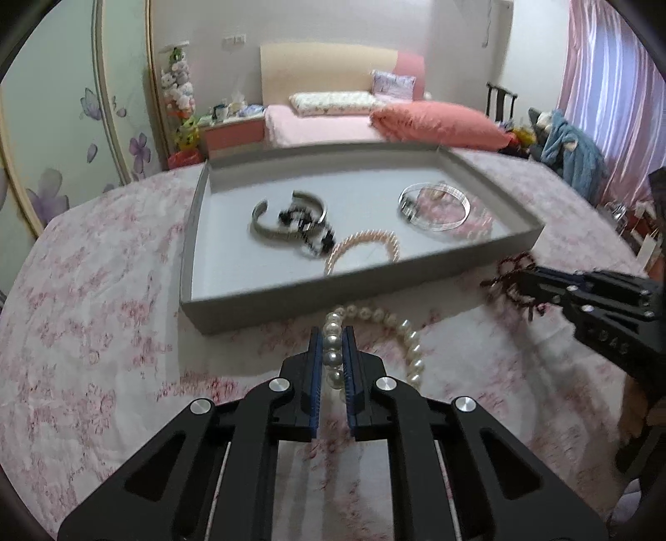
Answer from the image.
[request] How far is the coral pillow near x=437, y=123 from where the picture was taken? A rough figure will do. Spell it out.
[reply] One hundred three centimetres
[request] Who's closer to the camera, the grey tray near x=267, y=298 or the surface at x=362, y=475?
[reply] The surface at x=362, y=475
[request] Nearer to camera: the silver cuff near x=271, y=227, or the surface at x=169, y=403?
[reply] The surface at x=169, y=403
[request] What's the depth of the surface at x=228, y=135 in this frame? A rough figure will do. Spell it out.
[reply] One hundred fifty-seven centimetres
[request] How far away does the surface at x=197, y=68 sit from the point where this was shot? A rough figure will do. Spell it out.
[reply] One hundred thirty-three centimetres
